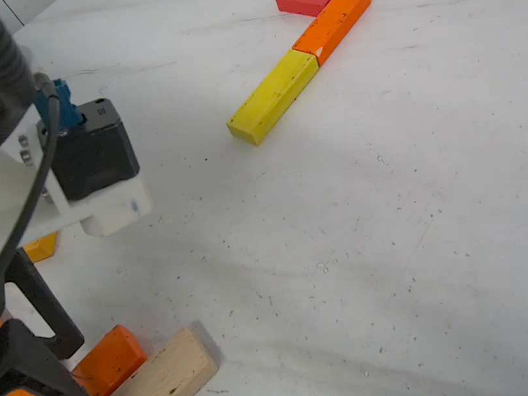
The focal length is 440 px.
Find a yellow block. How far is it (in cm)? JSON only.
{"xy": [256, 116], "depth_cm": 34.0}
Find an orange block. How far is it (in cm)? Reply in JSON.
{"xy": [325, 33], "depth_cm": 37.9}
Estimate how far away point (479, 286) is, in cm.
23.8
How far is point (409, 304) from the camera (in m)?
0.242
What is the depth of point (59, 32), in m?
0.550
